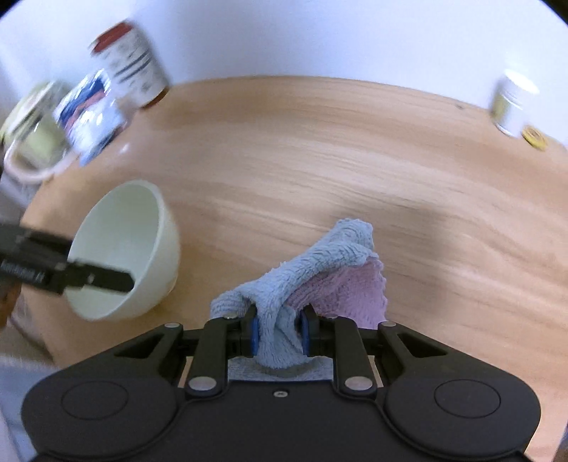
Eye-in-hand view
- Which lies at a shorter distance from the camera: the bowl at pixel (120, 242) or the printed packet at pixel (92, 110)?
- the bowl
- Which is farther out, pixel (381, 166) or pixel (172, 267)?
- pixel (381, 166)
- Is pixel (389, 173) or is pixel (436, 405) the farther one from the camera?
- pixel (389, 173)
